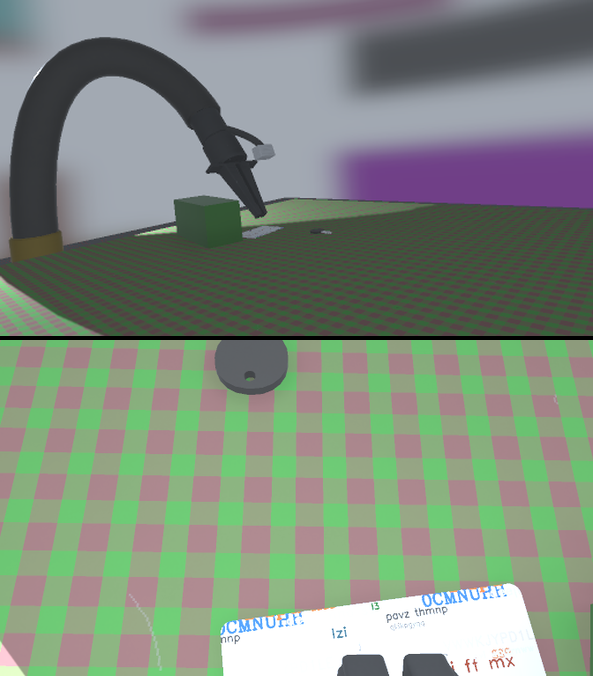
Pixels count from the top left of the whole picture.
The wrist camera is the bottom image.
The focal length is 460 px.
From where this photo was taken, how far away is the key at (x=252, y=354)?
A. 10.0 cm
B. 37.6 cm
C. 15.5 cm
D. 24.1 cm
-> C.
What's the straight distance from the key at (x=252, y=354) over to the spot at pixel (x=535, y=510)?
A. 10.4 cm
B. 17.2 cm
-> A.
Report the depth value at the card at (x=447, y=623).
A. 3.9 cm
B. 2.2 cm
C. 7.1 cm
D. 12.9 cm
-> D.
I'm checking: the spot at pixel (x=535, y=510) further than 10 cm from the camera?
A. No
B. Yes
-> B.
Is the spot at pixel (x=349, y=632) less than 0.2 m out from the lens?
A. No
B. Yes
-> B.
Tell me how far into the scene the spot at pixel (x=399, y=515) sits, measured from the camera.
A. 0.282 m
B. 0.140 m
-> B.
